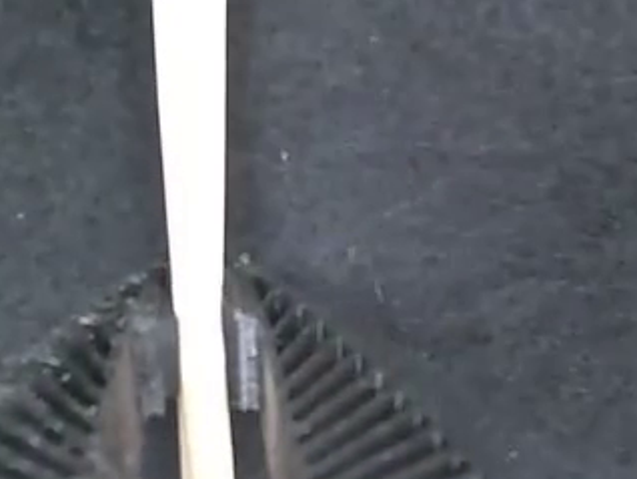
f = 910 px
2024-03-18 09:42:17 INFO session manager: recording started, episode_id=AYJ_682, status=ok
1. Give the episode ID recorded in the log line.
AYJ_682
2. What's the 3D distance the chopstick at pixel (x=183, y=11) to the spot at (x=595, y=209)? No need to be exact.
0.07 m
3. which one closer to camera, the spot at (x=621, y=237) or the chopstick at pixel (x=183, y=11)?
the chopstick at pixel (x=183, y=11)
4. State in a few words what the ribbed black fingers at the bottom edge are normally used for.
Gripping and holding objects
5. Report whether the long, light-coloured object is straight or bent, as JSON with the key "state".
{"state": "straight"}
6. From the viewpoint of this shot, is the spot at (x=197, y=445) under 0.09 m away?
no
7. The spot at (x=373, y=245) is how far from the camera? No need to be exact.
0.13 m
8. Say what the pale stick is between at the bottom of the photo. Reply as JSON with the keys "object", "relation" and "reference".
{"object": "pale stick", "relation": "between", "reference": "two dark ribbed gripper fingers"}
